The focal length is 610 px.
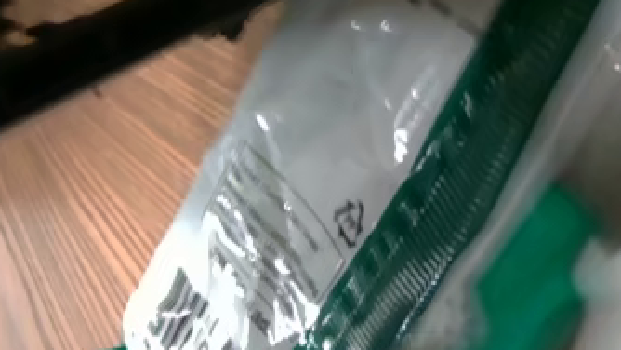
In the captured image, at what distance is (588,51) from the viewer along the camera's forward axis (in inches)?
2.72

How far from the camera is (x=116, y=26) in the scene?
0.093 metres

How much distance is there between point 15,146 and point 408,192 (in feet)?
1.030

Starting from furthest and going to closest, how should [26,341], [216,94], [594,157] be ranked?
[26,341], [216,94], [594,157]

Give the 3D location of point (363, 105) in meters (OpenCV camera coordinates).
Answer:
(0.009, -0.012, 0.103)

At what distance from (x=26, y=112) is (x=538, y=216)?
0.070 metres

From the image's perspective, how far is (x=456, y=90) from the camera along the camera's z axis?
0.281 ft

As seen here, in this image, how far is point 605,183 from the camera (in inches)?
2.81

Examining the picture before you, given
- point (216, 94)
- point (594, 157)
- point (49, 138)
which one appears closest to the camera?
point (594, 157)

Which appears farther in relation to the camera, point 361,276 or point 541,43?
point 361,276

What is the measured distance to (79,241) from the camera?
0.888 ft

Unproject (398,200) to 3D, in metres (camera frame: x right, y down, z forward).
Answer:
(0.014, 0.004, 0.094)

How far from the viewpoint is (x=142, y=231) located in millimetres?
213

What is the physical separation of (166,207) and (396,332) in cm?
11.6

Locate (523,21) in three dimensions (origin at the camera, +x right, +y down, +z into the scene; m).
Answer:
(0.028, -0.020, 0.077)

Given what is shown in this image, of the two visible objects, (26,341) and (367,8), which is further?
(26,341)

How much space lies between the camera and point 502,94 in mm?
79

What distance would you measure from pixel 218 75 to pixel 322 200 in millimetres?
65

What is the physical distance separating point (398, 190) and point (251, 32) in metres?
0.071

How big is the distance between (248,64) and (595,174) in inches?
3.80

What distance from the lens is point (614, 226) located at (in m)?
0.071

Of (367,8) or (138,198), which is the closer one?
(367,8)

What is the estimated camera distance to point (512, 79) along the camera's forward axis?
78mm
